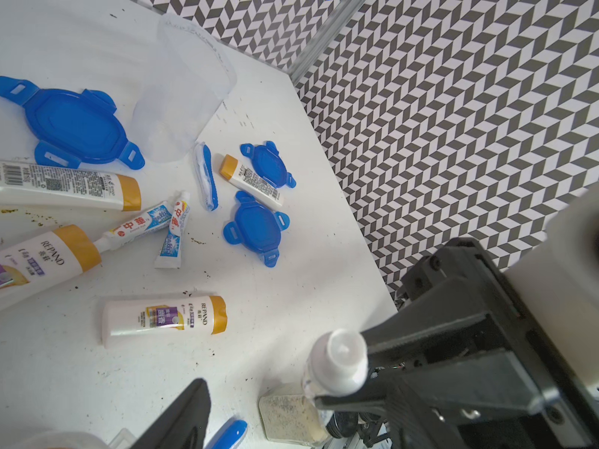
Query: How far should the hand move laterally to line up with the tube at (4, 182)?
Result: 23.6 cm to the left
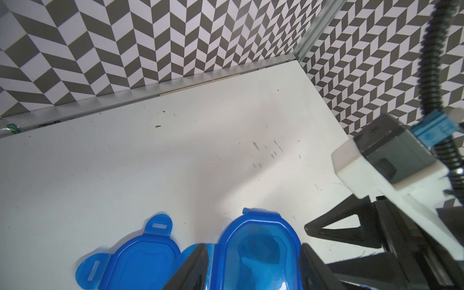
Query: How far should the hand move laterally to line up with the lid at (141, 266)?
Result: 13.6 cm to the left
